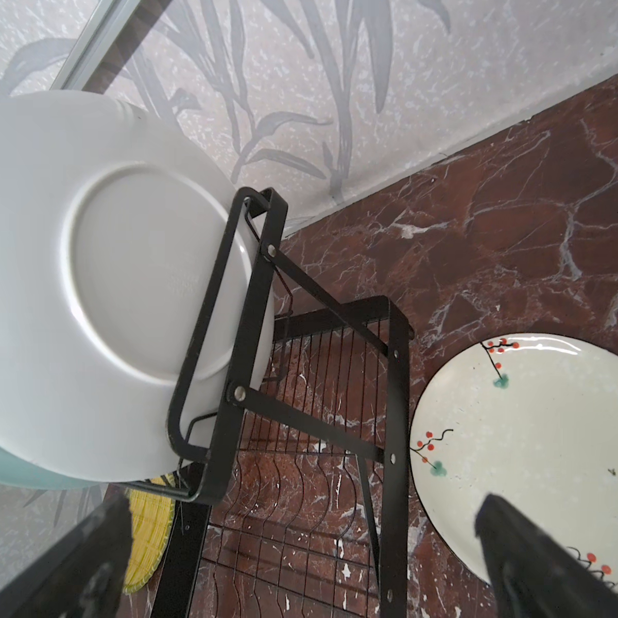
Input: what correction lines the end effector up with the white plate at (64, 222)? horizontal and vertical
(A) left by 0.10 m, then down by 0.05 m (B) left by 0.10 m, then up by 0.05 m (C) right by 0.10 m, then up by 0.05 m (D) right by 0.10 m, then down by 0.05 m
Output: B
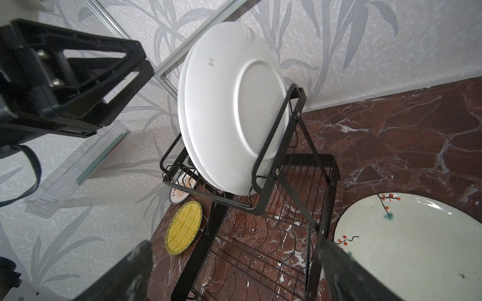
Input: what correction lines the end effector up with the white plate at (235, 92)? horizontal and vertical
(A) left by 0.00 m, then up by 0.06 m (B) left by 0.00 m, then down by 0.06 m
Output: A
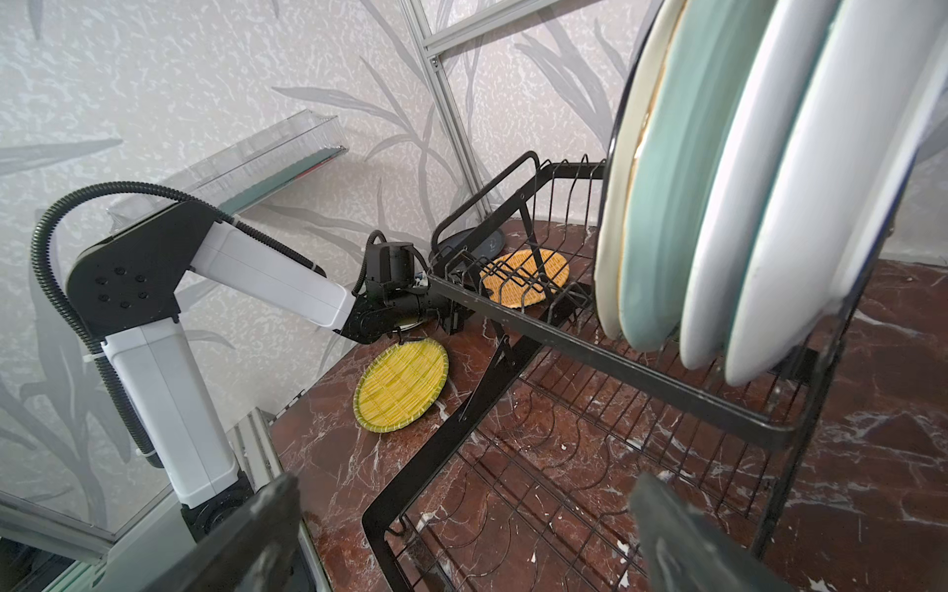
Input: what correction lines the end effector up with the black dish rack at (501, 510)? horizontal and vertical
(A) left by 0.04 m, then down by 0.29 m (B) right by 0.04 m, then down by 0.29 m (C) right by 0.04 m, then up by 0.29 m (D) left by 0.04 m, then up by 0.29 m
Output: B
